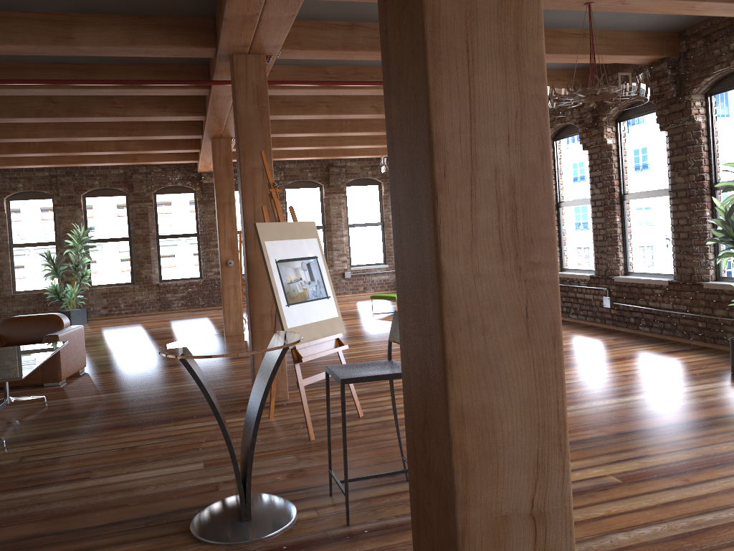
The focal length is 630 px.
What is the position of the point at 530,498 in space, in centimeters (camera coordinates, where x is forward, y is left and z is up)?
(139, -36, -55)

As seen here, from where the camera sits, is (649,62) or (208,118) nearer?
(649,62)

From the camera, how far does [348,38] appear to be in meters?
5.83

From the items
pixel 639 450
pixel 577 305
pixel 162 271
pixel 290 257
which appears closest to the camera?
pixel 639 450

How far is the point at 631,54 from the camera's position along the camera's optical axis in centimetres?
668

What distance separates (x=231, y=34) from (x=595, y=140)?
528 centimetres

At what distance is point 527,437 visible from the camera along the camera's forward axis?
4.57 ft

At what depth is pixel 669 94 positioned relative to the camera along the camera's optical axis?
22.6ft

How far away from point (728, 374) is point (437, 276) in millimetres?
5308

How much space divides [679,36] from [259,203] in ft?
15.9

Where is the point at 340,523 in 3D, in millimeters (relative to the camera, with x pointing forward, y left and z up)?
(3150, 130, -1374)

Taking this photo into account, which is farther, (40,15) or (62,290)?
(62,290)

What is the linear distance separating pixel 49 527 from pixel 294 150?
1035 centimetres

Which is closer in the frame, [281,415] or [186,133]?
[281,415]

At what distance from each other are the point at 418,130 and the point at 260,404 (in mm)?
2104

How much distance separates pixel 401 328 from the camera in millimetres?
1595

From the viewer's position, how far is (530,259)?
140cm

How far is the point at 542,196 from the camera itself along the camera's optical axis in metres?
1.41

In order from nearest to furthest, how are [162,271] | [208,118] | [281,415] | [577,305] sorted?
[281,415]
[208,118]
[577,305]
[162,271]

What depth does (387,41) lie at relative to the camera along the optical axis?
1.55 meters

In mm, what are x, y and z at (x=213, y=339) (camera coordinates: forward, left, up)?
(3366, 811, -496)

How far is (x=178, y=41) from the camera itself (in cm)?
542

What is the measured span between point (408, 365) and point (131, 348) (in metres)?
8.63
